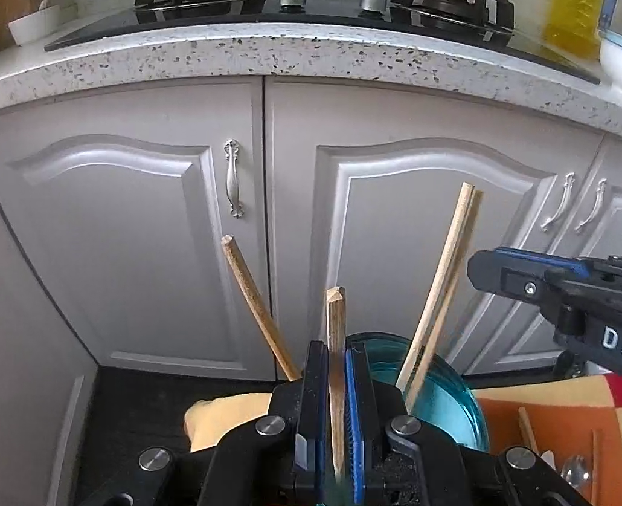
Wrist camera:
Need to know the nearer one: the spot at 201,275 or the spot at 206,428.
The spot at 206,428
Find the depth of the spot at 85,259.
52.7 cm
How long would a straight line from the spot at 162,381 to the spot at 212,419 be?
58.7 cm
